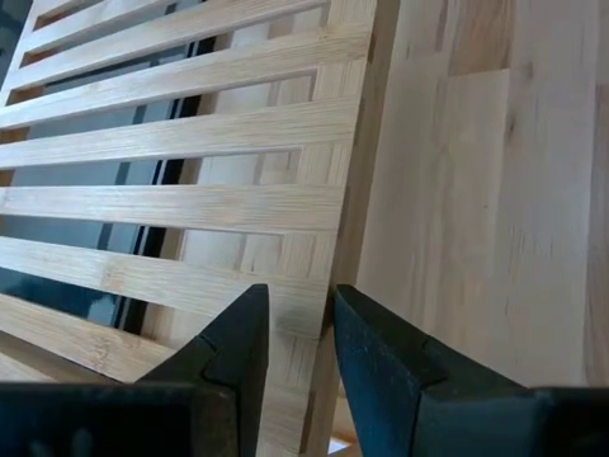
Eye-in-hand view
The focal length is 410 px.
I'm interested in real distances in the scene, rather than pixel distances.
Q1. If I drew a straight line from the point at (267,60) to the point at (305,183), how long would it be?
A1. Around 5.1cm

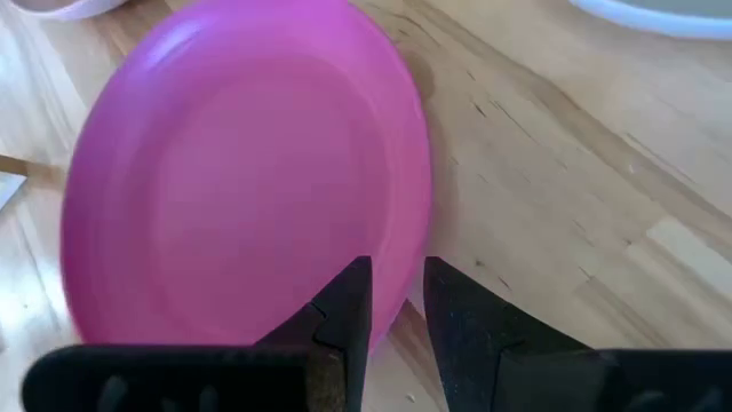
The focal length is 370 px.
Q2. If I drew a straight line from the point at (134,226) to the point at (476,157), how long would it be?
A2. Around 18.0cm

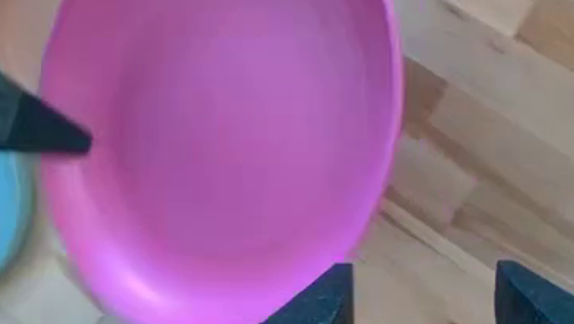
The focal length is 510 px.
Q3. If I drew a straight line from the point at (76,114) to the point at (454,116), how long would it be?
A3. Around 22.1cm

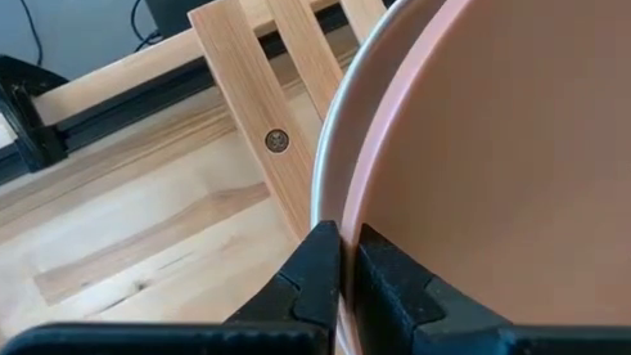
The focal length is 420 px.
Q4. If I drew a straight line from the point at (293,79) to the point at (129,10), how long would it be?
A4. Around 112.1cm

